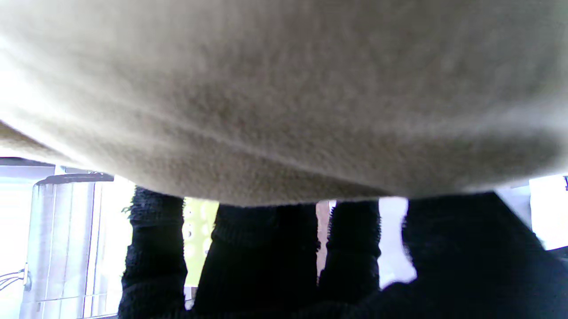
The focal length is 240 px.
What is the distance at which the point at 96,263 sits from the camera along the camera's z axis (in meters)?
0.422

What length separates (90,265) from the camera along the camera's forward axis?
1.378 ft

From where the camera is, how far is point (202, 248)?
22.7cm

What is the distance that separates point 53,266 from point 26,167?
17.2 centimetres

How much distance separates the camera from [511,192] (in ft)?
2.909

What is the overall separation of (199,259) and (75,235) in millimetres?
349

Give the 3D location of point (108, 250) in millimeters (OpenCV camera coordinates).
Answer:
(-305, 158, 434)

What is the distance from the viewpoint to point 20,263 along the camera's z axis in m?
0.383

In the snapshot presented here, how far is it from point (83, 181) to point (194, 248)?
1.143 feet

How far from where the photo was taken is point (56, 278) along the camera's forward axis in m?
0.397

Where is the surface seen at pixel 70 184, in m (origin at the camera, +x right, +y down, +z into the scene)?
(-0.370, 0.038, 0.429)

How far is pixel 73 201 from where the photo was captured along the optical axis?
0.430 metres

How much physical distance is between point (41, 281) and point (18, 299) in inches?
1.39

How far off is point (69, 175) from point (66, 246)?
12.3cm

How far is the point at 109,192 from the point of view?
1.505 feet

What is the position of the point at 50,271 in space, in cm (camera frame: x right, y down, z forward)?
(-37.8, 18.2, 39.7)

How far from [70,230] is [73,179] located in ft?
0.295

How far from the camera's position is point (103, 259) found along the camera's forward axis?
42.7cm
